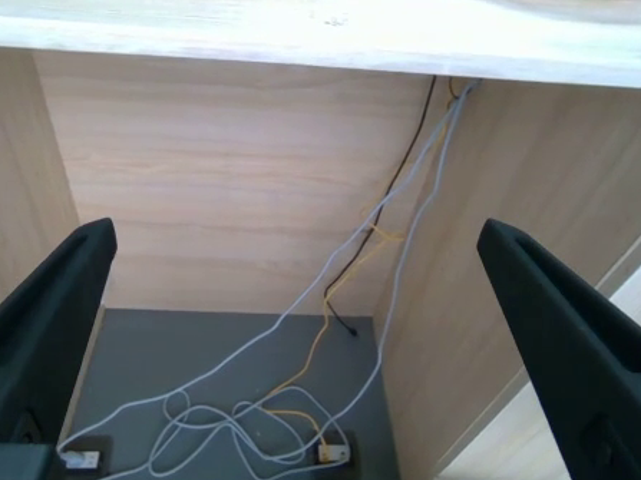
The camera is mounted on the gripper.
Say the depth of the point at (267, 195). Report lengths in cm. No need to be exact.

102 centimetres

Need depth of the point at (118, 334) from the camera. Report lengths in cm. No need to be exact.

119 centimetres

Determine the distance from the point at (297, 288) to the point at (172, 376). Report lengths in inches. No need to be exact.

15 inches

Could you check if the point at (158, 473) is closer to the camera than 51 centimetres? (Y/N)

N

